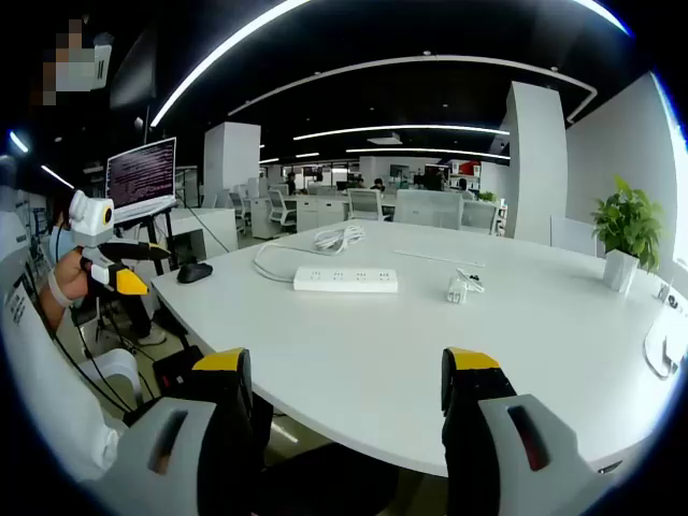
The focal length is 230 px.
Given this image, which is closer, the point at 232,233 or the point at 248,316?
the point at 248,316

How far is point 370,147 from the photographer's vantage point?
186.34 inches

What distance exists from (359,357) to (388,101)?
4.46 m

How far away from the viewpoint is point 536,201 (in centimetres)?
192.0

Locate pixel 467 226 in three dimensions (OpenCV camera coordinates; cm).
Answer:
(134.9, -32.1, 226.8)

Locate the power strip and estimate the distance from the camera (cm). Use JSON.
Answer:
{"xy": [346, 280], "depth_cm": 43.9}

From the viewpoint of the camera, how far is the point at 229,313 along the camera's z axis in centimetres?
34.3

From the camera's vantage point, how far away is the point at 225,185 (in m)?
4.19

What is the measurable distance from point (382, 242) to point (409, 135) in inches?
198.48

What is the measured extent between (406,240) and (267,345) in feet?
2.32

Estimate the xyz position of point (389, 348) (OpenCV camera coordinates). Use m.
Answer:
(0.057, 0.122, 0.275)

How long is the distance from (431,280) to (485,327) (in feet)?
0.66

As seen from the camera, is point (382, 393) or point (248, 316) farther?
point (248, 316)

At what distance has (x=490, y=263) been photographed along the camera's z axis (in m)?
0.60

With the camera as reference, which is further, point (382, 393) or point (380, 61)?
point (380, 61)

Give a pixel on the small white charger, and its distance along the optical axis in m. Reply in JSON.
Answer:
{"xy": [462, 286], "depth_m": 0.383}

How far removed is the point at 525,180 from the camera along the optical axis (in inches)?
76.60

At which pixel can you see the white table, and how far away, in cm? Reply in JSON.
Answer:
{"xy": [355, 356], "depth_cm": 26.3}

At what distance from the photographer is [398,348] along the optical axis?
0.899ft

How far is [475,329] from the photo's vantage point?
0.30 meters
